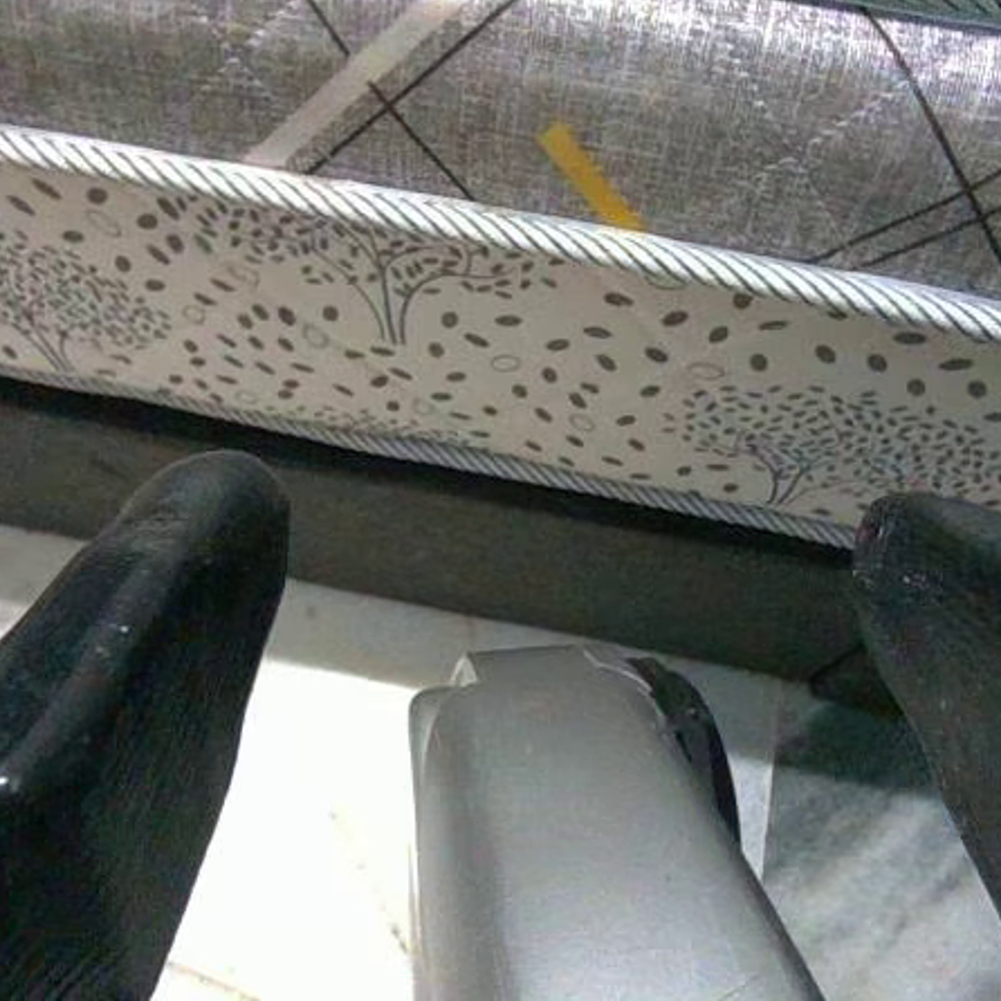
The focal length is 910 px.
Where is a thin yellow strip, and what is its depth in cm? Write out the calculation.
Position in the image: (559, 142)
Opposite edges: (547, 128), (627, 227)
Size in the image = √((627 − 547)² + (227 − 128)²) = 127 px
Actual size ≈ 3.1 cm
Depth = focal length × actual size ÷ size in the image = 910 × 3.1 ÷ 127 = 22.2 cm
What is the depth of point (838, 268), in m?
0.220
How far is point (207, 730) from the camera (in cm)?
7.7
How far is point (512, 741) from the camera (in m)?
0.195
